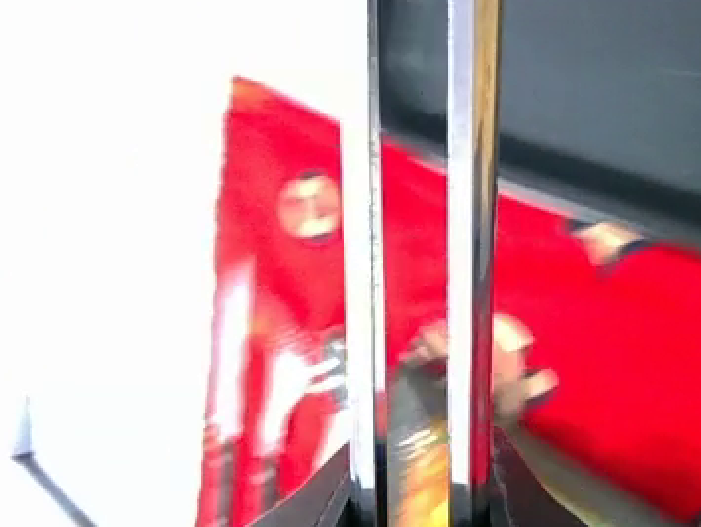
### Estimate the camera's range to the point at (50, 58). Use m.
0.674 meters

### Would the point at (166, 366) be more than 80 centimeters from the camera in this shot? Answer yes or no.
no

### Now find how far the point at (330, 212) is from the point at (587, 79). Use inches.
5.7 inches

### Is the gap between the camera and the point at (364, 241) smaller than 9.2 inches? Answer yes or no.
yes

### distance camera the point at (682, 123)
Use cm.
27.3 centimeters

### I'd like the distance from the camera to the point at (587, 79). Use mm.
302 millimeters

